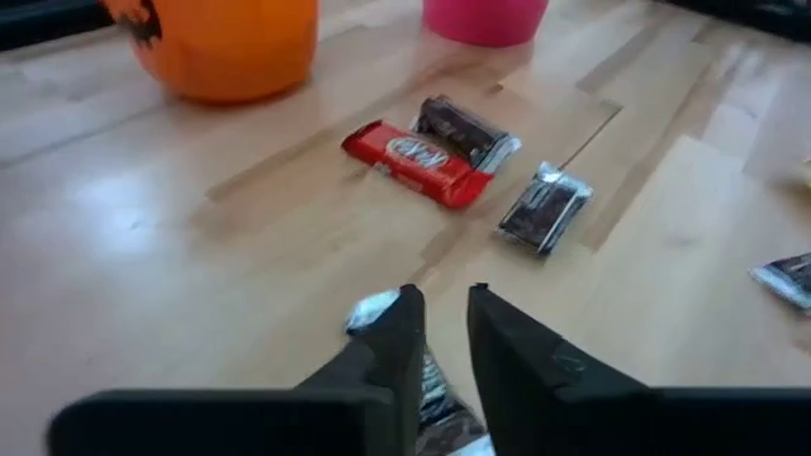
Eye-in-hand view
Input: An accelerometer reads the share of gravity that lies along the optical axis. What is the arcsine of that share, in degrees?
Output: 47
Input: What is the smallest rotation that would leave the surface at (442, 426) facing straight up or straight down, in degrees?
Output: 20
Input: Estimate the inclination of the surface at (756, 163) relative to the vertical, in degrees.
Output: 90
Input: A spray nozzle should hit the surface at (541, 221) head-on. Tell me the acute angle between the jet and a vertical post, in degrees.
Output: 4
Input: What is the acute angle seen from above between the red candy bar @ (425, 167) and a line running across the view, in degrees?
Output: 36
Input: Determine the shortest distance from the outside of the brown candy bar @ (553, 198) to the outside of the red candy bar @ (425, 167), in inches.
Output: 0.7
